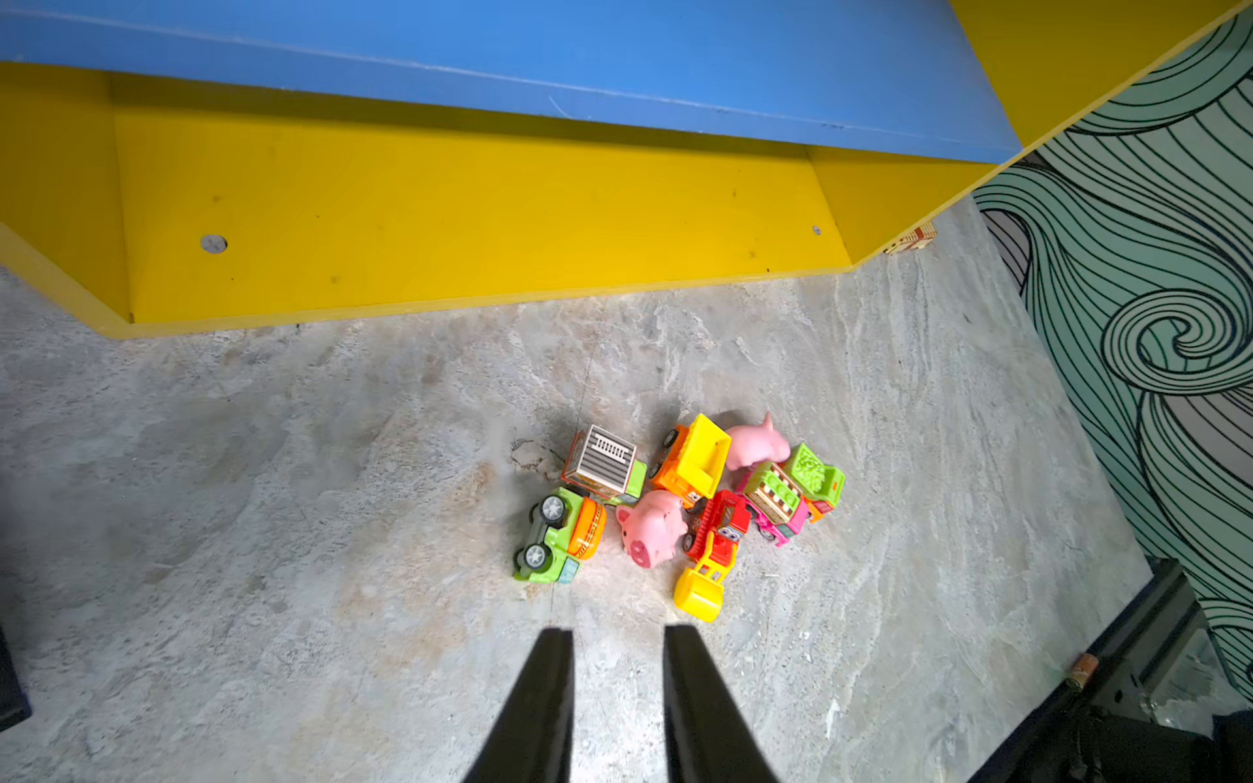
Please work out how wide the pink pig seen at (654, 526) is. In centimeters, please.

3.7

